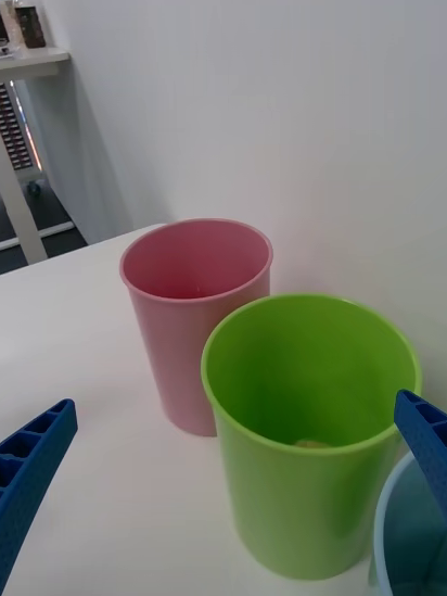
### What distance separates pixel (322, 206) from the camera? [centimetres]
51.5cm

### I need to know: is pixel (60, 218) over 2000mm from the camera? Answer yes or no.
Yes

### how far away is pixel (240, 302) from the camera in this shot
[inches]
16.2in

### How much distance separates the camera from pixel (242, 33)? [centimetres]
53.1cm

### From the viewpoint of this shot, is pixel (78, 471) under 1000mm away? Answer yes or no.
Yes

